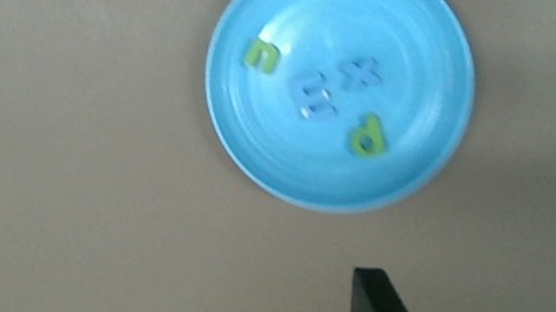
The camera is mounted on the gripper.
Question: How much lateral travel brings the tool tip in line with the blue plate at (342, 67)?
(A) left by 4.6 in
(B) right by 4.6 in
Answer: B

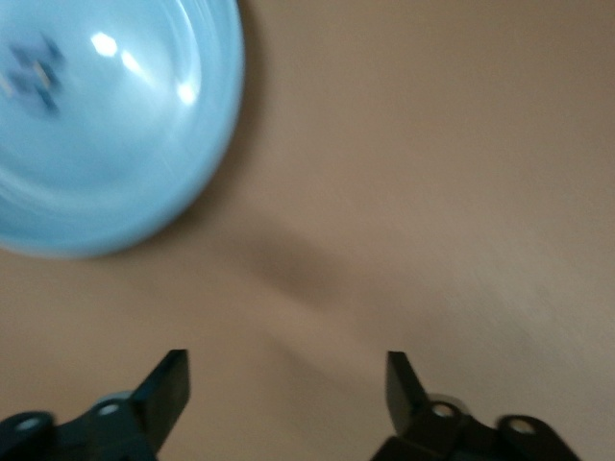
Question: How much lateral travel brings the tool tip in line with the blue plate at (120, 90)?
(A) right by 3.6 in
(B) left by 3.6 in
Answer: B

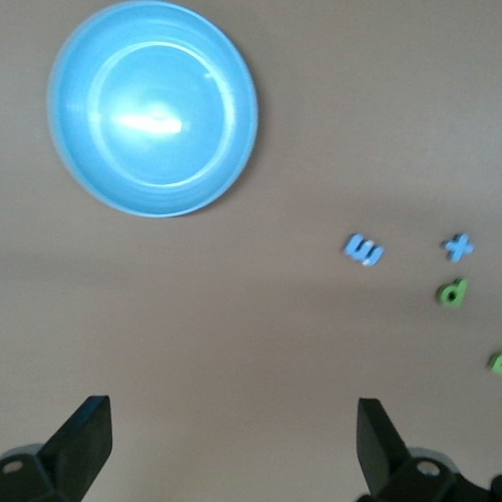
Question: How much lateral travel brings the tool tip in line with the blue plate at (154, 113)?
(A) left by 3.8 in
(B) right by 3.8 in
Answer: A

